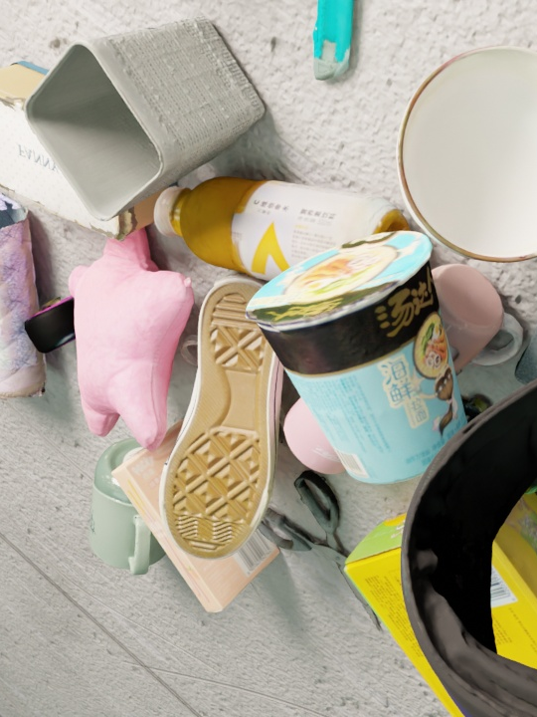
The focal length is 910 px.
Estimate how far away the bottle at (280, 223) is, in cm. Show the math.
Opposite edges: (155, 208), (409, 229)
True size across the view ≈ 17.5 cm
Apparent size = sqrt((409 - 155)^2 + (229 - 208)^2) = 255 px
Depth = focal length * true size / apparent size = 910 * 17.5 / 255 = 62.5 cm
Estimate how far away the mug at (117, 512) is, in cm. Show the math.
Opposite edges: (111, 444), (141, 575)
True size across the view ≈ 12.6 cm
Apparent size = sqrt((141 - 111)^2 + (575 - 444)^2) = 134 px
Depth = focal length * true size / apparent size = 910 * 12.6 / 134 = 85.6 cm
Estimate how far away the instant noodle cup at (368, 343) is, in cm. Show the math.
Opposite edges: (292, 266), (423, 474)
True size across the view ≈ 14.2 cm
Apparent size = sqrt((423 - 292)^2 + (474 - 266)^2) = 246 px
Depth = focal length * true size / apparent size = 910 * 14.2 / 246 = 52.5 cm
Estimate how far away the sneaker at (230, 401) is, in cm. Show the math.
Opposite edges: (259, 283), (199, 557)
True size across the view ≈ 22.4 cm
Apparent size = sqrt((259 - 199)^2 + (557 - 283)^2) = 280 px
Depth = focal length * true size / apparent size = 910 * 22.4 / 280 = 72.8 cm
